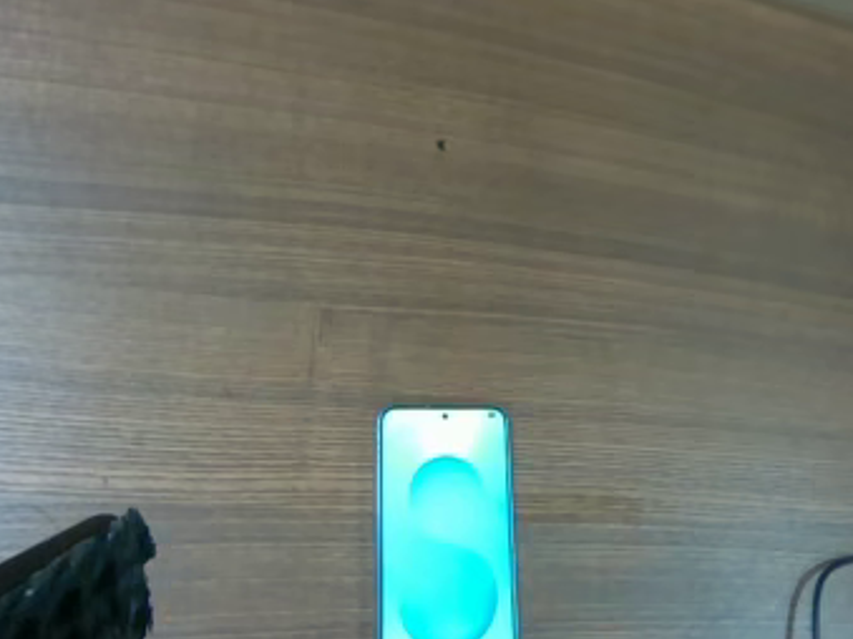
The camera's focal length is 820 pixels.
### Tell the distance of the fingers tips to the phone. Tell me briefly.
Roughly 335 millimetres.

